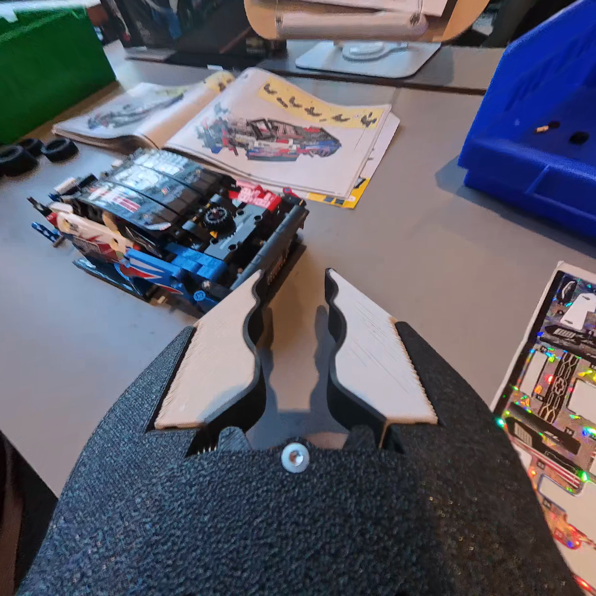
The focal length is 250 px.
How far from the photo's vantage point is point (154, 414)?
63mm

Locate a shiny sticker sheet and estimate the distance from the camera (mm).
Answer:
(557, 403), 148 mm

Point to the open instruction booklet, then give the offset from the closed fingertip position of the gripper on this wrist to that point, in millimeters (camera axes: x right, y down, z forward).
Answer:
(283, 145), offset (-18, -182, 169)

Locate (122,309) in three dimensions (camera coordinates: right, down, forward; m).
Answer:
(-0.154, 0.010, 0.219)

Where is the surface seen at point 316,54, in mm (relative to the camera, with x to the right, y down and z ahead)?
(35, -467, 479)

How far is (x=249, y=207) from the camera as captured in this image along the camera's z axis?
197mm

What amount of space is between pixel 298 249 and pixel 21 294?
270 millimetres

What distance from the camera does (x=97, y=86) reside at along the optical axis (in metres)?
0.502

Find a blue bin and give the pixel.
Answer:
(541, 129)

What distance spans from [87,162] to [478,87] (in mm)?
569

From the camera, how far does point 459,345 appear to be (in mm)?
172

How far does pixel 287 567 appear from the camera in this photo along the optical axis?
3.8 cm

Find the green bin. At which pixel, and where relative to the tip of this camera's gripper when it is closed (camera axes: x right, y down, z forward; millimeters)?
(48,71), offset (-418, -367, 267)

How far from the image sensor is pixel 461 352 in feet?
0.559

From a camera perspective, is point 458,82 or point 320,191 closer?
point 320,191

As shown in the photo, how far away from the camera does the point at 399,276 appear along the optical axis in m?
0.207

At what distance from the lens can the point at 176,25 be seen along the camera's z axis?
0.547 metres

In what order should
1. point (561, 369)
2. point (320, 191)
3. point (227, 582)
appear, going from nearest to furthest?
1. point (227, 582)
2. point (561, 369)
3. point (320, 191)

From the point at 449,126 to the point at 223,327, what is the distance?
15.08 inches

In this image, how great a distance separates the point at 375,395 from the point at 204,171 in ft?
0.689

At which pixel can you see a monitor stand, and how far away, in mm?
(364, 55), 437 mm

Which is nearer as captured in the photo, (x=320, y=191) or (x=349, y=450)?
(x=349, y=450)
